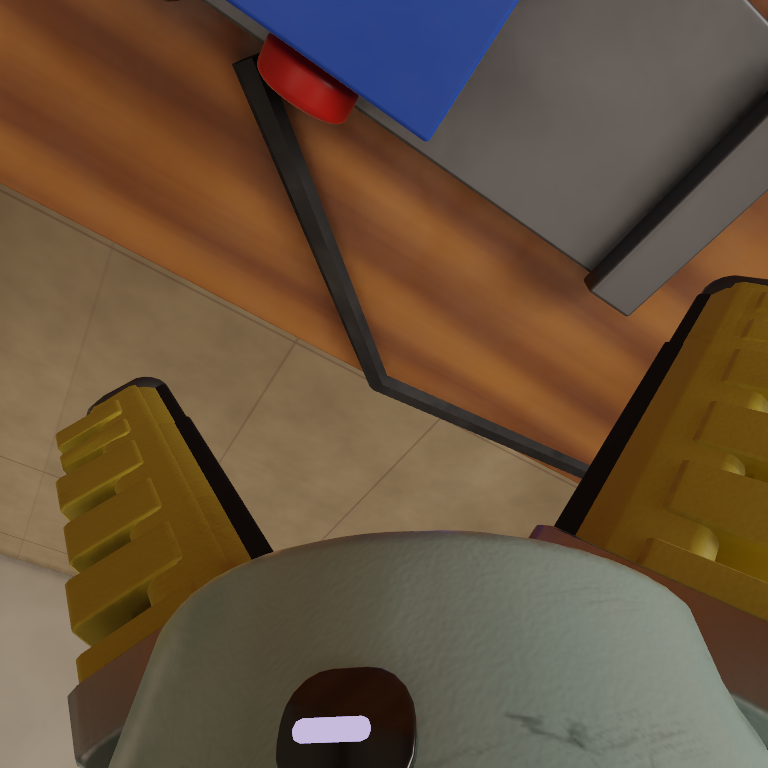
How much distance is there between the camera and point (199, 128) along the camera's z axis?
0.26 metres

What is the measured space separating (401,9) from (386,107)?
2.9 centimetres

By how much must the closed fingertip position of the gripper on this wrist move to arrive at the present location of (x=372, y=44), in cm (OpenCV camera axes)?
(-1.2, -11.7, 5.7)

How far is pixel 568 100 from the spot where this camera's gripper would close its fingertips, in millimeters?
185

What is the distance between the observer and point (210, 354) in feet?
4.28

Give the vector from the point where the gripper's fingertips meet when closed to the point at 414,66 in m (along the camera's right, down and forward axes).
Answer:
(0.002, -0.112, 0.061)

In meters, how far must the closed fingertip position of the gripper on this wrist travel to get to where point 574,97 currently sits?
0.19

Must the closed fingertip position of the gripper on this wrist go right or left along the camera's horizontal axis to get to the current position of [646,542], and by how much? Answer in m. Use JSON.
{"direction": "right", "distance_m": 0.022}

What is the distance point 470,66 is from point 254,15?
0.07m

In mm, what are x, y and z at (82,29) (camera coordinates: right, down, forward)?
(-138, -162, 232)

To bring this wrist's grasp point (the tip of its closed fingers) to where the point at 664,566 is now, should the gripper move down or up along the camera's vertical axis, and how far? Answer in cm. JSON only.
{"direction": "down", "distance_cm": 1.9}

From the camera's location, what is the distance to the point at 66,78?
245mm

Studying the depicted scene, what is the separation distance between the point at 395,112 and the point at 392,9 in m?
0.03

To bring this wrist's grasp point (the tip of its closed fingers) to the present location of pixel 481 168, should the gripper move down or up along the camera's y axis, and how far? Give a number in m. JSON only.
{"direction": "up", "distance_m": 0.106}

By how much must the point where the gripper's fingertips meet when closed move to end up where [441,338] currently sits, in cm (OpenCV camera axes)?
(2.9, -3.0, 21.1)

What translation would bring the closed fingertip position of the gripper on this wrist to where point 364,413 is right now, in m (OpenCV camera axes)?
(-0.062, 0.081, 1.290)

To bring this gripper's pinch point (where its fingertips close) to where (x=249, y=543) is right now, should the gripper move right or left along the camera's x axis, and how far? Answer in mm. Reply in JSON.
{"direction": "left", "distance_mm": 28}

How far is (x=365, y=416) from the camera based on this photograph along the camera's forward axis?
1.42m

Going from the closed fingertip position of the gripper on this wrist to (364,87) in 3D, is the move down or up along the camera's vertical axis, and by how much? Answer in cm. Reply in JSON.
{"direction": "up", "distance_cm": 10.7}

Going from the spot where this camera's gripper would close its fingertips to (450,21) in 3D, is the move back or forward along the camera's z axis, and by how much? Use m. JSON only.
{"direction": "forward", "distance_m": 0.052}
